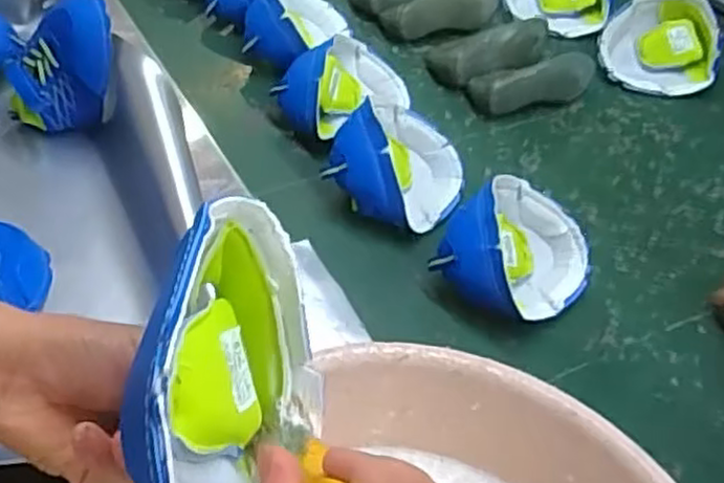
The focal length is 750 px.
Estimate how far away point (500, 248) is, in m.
0.66
